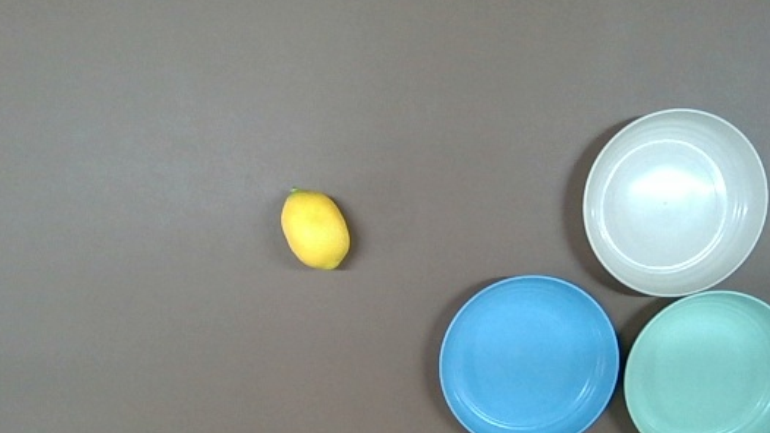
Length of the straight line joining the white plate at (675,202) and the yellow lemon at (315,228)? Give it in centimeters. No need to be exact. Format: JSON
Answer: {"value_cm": 39}
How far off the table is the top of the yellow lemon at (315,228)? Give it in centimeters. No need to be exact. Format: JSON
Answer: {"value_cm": 7}
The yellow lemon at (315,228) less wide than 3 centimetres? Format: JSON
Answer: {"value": false}
